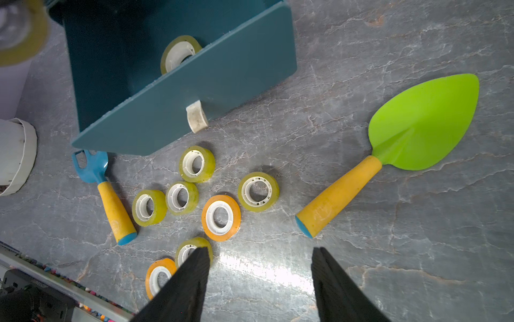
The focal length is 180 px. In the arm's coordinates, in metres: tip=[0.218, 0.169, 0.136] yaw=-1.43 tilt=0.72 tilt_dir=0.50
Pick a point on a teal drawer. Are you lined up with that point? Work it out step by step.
Teal drawer: pixel (132, 102)
Where the gripper would land if lowered straight down: (290, 224)
Gap right in the picture: about -0.086 m
Gap up in the picture: about 0.088 m
Picture right, in the arm's axes = (cos(yaw), sin(yaw)) = (cos(-1.43), sin(-1.43)) = (0.140, -0.990)
Picture up, in the arm's axes = (-sin(yaw), cos(yaw)) = (0.990, 0.140)
Move = gap right * picture right + gap up * picture up = -0.086 * (0.140, -0.990) + 0.088 * (0.990, 0.140) = (0.075, 0.097) m
New position = tip + move = (0.218, 0.169) + (0.075, 0.097) = (0.293, 0.266) m
Distance to move = sqrt(0.075^2 + 0.097^2) = 0.123 m
Lined up (within 0.02 m)? 0.123 >= 0.02, so no
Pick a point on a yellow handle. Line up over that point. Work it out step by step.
Yellow handle: pixel (324, 208)
Where the gripper would land if lowered straight down: (290, 224)
Gap right in the picture: about 0.037 m
Gap up in the picture: about 0.020 m
Picture right, in the arm's axes = (cos(yaw), sin(yaw)) = (cos(-1.43), sin(-1.43)) = (0.140, -0.990)
Picture up, in the arm's axes = (-sin(yaw), cos(yaw)) = (0.990, 0.140)
Move = gap right * picture right + gap up * picture up = 0.037 * (0.140, -0.990) + 0.020 * (0.990, 0.140) = (0.025, -0.034) m
New position = tip + move = (0.218, 0.169) + (0.025, -0.034) = (0.243, 0.135) m
Distance to move = sqrt(0.025^2 + (-0.034)^2) = 0.042 m
Already lined up (within 0.02 m)? 0.042 >= 0.02, so no
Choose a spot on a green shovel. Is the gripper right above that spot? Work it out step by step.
Green shovel: pixel (420, 124)
Where the gripper would land if lowered straight down: (290, 224)
Gap right in the picture: about 0.137 m
Gap up in the picture: about 0.099 m
Picture right, in the arm's axes = (cos(yaw), sin(yaw)) = (cos(-1.43), sin(-1.43)) = (0.140, -0.990)
Picture up, in the arm's axes = (-sin(yaw), cos(yaw)) = (0.990, 0.140)
Move = gap right * picture right + gap up * picture up = 0.137 * (0.140, -0.990) + 0.099 * (0.990, 0.140) = (0.117, -0.122) m
New position = tip + move = (0.218, 0.169) + (0.117, -0.122) = (0.335, 0.047) m
Distance to move = sqrt(0.117^2 + (-0.122)^2) = 0.169 m
Lined up (within 0.02 m)? 0.169 >= 0.02, so no
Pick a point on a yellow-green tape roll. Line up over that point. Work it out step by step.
Yellow-green tape roll: pixel (145, 219)
Where the gripper would land if lowered straight down: (290, 224)
Gap right in the picture: about -0.206 m
Gap up in the picture: about -0.002 m
Picture right, in the arm's axes = (cos(yaw), sin(yaw)) = (cos(-1.43), sin(-1.43)) = (0.140, -0.990)
Picture up, in the arm's axes = (-sin(yaw), cos(yaw)) = (0.990, 0.140)
Move = gap right * picture right + gap up * picture up = -0.206 * (0.140, -0.990) + (-0.002) * (0.990, 0.140) = (-0.031, 0.204) m
New position = tip + move = (0.218, 0.169) + (-0.031, 0.204) = (0.187, 0.373) m
Distance to move = sqrt((-0.031)^2 + 0.204^2) = 0.206 m
Already lined up (within 0.02 m)? 0.206 >= 0.02, so no
